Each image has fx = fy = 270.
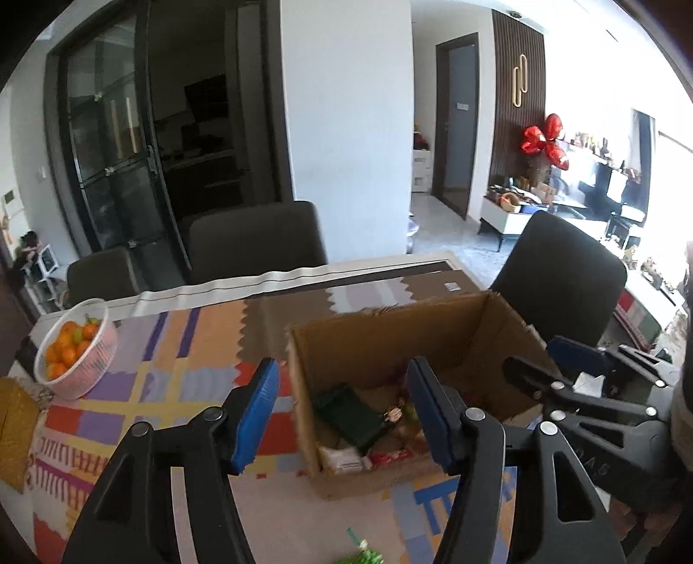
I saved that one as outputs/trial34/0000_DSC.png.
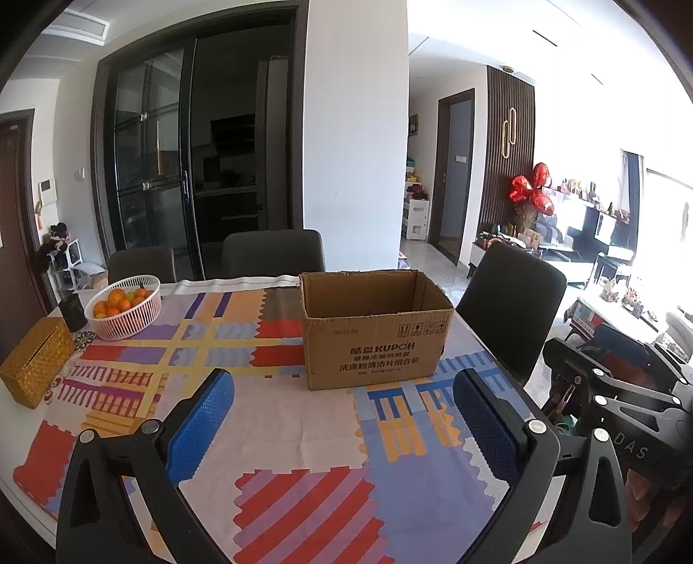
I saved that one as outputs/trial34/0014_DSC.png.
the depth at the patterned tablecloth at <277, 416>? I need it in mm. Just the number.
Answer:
381
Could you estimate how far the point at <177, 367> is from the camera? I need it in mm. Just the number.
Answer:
450
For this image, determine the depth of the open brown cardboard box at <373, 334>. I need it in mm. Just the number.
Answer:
383
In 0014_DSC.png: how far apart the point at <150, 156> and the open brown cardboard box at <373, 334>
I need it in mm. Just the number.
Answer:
1871
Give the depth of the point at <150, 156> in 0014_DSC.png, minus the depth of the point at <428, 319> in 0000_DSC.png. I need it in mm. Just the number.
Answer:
976
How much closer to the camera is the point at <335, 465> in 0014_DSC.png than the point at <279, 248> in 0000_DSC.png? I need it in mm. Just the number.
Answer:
360
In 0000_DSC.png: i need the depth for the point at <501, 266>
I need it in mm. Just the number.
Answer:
1936
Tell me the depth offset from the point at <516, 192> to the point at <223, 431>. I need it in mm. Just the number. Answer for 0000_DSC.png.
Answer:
-1777
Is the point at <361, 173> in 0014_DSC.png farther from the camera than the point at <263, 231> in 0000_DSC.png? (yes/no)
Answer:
yes
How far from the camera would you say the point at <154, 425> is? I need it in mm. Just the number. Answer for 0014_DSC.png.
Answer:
65
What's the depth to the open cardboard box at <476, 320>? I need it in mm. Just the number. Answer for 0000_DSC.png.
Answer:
299
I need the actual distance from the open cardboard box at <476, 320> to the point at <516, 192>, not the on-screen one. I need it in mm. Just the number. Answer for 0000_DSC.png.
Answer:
2254
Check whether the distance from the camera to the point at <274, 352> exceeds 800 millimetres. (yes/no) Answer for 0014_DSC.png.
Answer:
no
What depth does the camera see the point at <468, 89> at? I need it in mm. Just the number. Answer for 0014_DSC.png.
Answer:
2025
